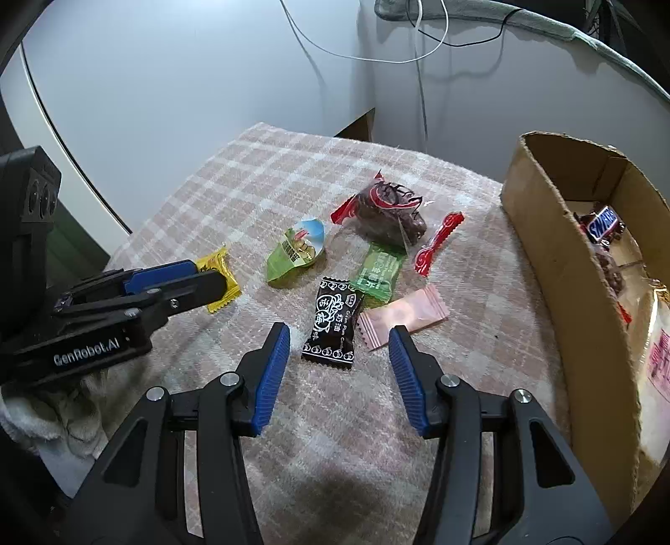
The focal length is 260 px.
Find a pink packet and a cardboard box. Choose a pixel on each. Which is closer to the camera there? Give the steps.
Pink packet: at (419, 309), depth ≈ 13.5 cm
Cardboard box: at (555, 248), depth ≈ 10.2 cm
Compare the depths: 10.2 < 13.5
Answer: cardboard box
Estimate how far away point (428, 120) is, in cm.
54.1
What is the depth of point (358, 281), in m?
0.148
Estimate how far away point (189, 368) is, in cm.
13.8
